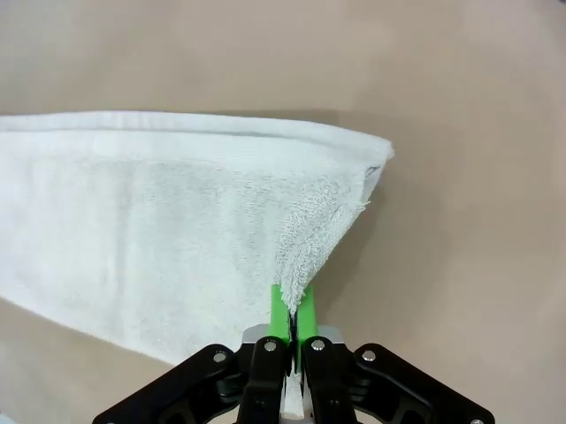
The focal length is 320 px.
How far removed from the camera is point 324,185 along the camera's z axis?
0.506 ft

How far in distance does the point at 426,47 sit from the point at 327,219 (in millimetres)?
130

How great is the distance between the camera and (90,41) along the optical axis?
18.6 centimetres

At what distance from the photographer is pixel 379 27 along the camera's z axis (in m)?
0.17

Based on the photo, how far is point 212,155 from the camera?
0.17 meters

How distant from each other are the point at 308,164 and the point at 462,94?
114mm

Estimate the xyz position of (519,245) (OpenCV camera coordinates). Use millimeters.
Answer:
(166, 19, 183)

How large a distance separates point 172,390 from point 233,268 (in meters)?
0.10

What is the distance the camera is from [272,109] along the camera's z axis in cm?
18.4

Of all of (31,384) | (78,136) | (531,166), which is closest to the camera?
(531,166)

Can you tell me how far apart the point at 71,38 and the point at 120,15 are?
0.167 ft

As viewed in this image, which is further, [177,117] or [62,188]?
[62,188]

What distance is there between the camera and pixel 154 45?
7.20 inches

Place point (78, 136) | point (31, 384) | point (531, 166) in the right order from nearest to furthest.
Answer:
point (531, 166)
point (78, 136)
point (31, 384)

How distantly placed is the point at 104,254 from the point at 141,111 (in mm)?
106

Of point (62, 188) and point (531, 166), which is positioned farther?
point (62, 188)

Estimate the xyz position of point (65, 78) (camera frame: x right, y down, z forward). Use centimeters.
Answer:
(-17.1, -11.0, 19.3)

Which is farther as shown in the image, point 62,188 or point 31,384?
point 31,384

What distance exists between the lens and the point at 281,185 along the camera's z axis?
16.4cm

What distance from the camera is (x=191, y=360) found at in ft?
0.31

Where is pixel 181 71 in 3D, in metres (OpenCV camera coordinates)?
(-0.066, -0.095, 0.185)

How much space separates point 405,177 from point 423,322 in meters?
0.10

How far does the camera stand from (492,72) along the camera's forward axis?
0.538 ft
